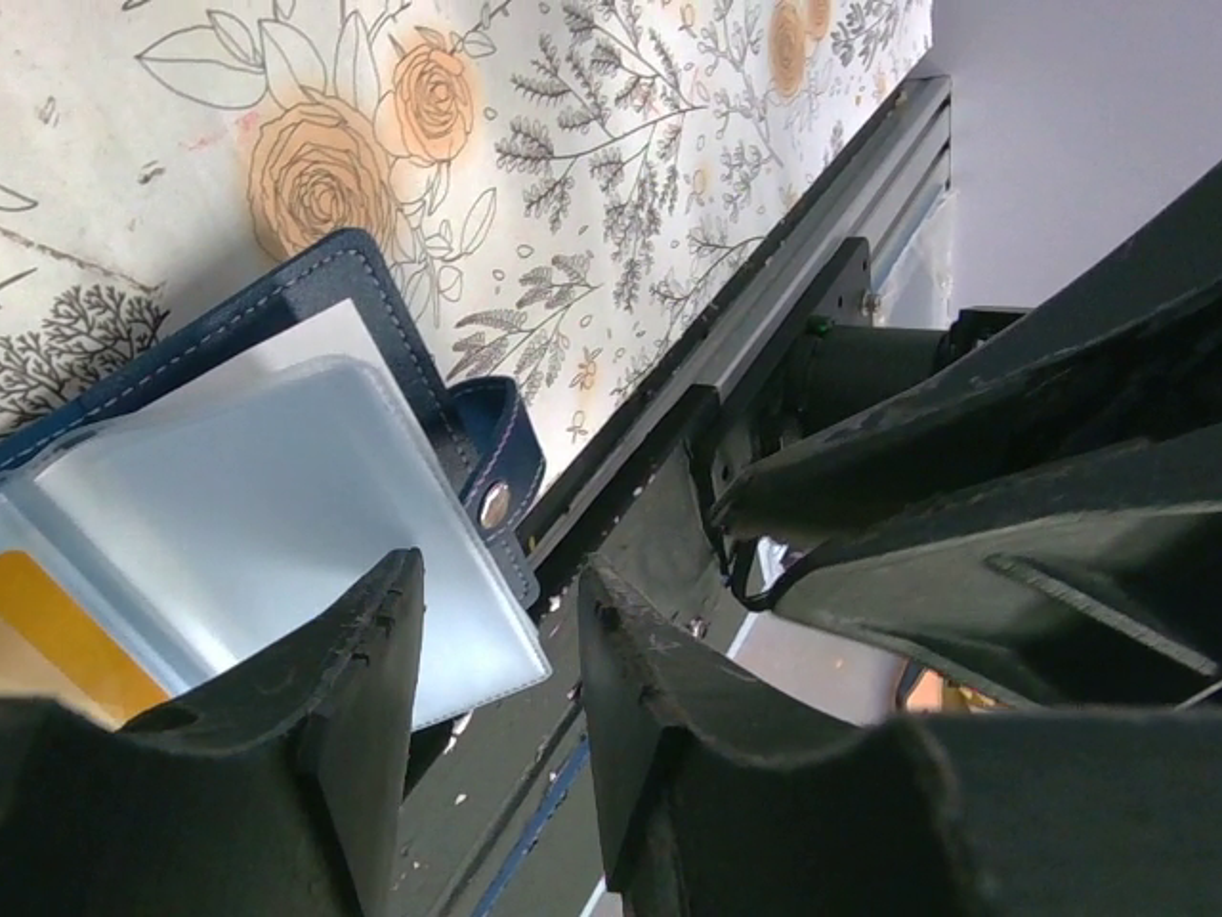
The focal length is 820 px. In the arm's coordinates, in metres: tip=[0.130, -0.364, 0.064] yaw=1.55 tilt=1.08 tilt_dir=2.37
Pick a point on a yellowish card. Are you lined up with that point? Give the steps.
Yellowish card: pixel (6, 640)
Spot straight below the gripper: (472, 565)
Offset right in the picture ≈ -0.066 m
Offset up in the picture ≈ -0.003 m
Picture right, in the arm's axes = (cos(yaw), sin(yaw)) = (cos(1.55), sin(1.55)) = (0.021, 1.000)
Picture up, in the arm's axes = (-sin(yaw), cos(yaw)) = (-1.000, 0.021)
Move = offset right × picture right + offset up × picture up = -0.066 × (0.021, 1.000) + (-0.003) × (-1.000, 0.021) = (0.002, -0.066) m
Target = tip + move = (0.130, -0.364) + (0.002, -0.066) = (0.132, -0.430) m
Length of the move = √(0.002² + (-0.066)²) = 0.066 m
Lined up (within 0.02 m)? 0.066 ≥ 0.02, so no
